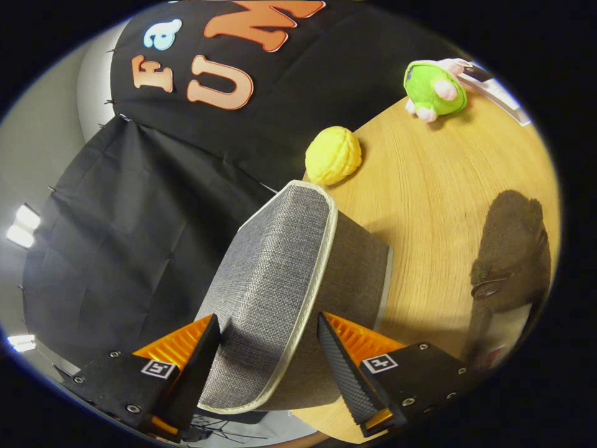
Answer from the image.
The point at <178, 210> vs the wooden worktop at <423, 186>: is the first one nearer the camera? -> No.
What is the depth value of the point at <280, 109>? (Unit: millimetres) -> About 678 millimetres.
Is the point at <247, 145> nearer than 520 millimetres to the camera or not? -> No.
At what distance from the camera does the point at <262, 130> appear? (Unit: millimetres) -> About 812 millimetres.
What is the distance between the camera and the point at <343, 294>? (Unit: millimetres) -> About 183 millimetres.
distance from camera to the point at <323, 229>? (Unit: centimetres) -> About 17.5 centimetres.
